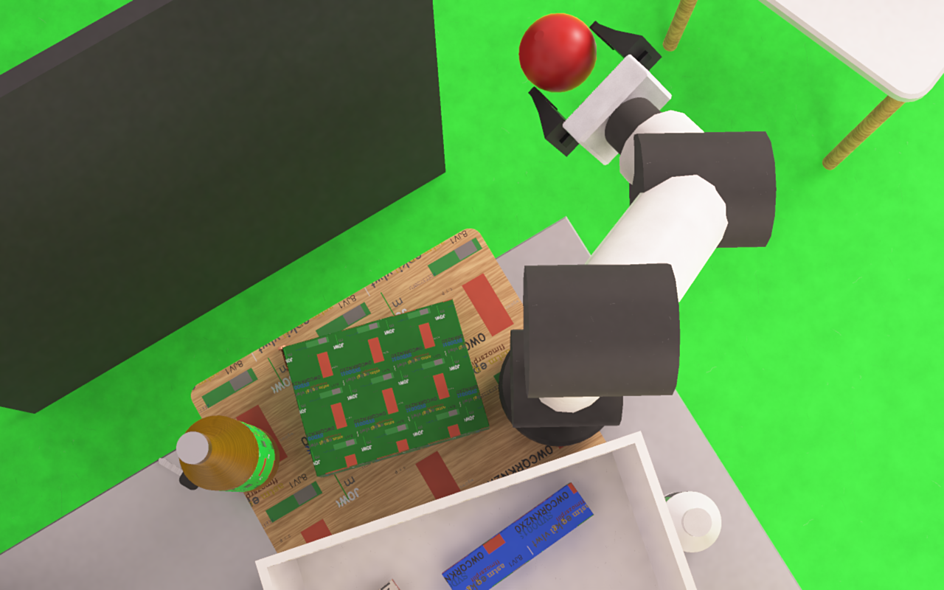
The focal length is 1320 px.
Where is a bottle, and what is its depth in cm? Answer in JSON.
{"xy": [694, 520], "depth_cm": 138.2}
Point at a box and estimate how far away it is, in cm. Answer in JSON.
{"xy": [386, 389], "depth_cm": 147.5}
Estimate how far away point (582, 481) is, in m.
1.52
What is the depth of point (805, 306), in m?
2.47
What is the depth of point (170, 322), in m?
2.38
